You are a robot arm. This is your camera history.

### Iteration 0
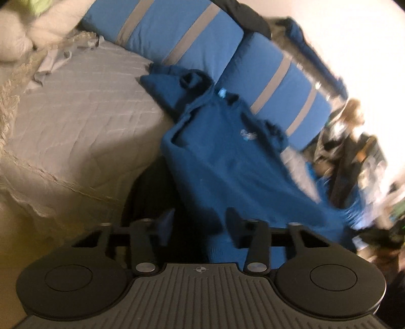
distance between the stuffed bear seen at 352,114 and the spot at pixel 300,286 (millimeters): 1361

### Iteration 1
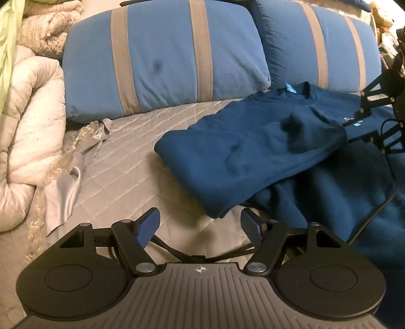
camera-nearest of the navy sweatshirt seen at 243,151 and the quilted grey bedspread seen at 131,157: navy sweatshirt
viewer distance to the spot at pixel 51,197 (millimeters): 207

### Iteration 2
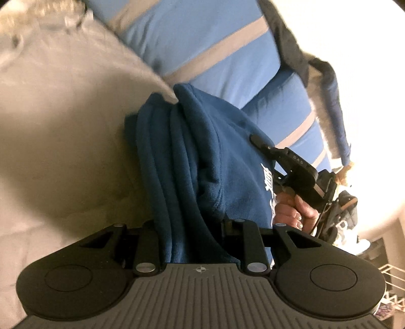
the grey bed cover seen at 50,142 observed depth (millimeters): 157
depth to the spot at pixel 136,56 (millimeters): 356
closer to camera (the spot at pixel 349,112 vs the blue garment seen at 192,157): blue garment seen at 192,157

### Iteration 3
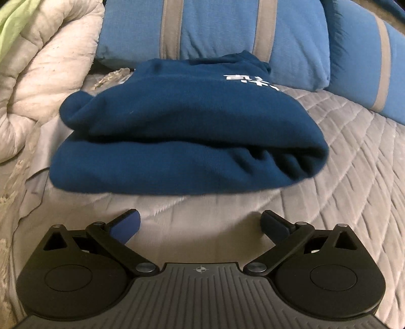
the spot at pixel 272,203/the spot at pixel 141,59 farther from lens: spot at pixel 141,59
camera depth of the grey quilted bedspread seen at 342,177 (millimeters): 169
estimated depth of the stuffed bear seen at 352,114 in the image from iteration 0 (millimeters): 904
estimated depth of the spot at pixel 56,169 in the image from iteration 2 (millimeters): 155
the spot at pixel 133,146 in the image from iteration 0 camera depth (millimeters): 305
